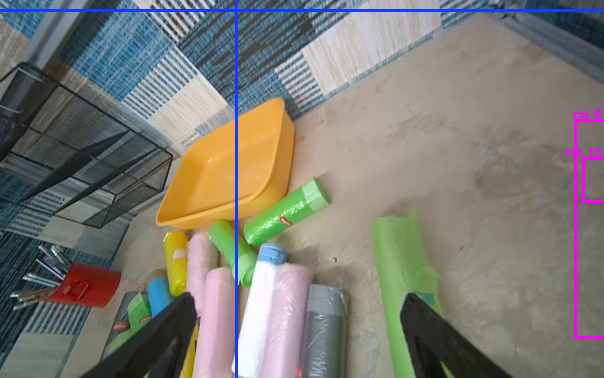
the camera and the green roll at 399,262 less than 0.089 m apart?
No.

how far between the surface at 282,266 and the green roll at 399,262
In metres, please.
0.140

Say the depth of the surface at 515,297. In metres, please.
0.189

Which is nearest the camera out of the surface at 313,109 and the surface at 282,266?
surface at 282,266

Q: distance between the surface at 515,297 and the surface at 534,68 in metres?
0.281

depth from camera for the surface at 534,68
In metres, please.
0.279

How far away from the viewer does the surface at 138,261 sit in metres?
0.610

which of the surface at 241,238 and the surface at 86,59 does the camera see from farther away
surface at 86,59

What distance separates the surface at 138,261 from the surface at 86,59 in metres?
0.479

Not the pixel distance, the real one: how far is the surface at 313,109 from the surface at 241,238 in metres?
0.345

